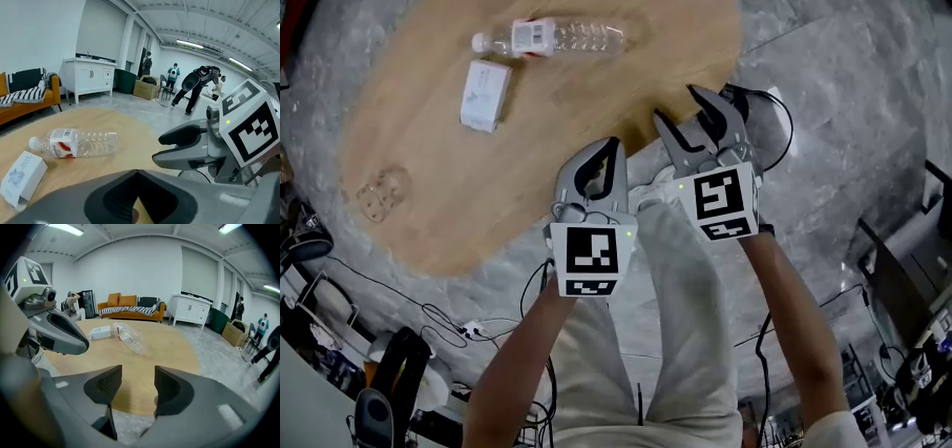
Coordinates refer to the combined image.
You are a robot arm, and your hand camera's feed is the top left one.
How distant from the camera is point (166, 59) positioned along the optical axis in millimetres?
4703

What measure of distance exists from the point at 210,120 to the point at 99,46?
2813 mm

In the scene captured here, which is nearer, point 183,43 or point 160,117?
point 160,117

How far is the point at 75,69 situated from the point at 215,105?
1.757 metres

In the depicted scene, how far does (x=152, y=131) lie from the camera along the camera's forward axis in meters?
0.370

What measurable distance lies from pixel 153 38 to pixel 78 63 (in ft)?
13.064

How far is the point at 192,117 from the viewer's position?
1.817 metres

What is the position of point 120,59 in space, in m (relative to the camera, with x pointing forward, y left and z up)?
(2.824, 0.618, 1.743)

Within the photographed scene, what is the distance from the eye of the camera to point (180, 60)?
174.39 inches

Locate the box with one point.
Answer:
(22,175)

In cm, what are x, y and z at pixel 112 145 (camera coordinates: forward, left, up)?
(25.3, 8.1, -9.6)

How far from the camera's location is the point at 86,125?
0.312 m

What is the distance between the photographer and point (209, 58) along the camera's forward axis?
3.677m

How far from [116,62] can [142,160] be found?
330.4 centimetres

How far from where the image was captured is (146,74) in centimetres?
385.8

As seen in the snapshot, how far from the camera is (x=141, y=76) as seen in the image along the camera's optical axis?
3.950m

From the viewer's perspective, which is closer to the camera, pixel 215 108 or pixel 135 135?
pixel 215 108

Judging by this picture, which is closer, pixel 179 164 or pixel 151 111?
pixel 179 164

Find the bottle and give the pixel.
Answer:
(77, 144)
